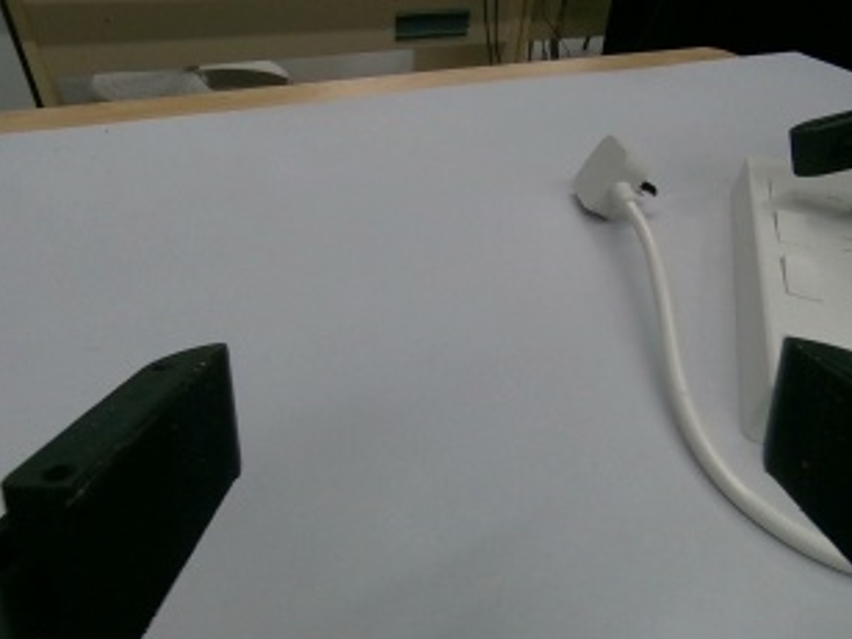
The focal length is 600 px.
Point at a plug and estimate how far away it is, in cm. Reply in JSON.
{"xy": [609, 167], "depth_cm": 31.2}
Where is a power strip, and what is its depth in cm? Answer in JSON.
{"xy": [845, 280], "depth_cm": 25.0}
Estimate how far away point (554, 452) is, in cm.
20.0
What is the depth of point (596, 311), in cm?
26.2
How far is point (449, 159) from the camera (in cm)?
36.8
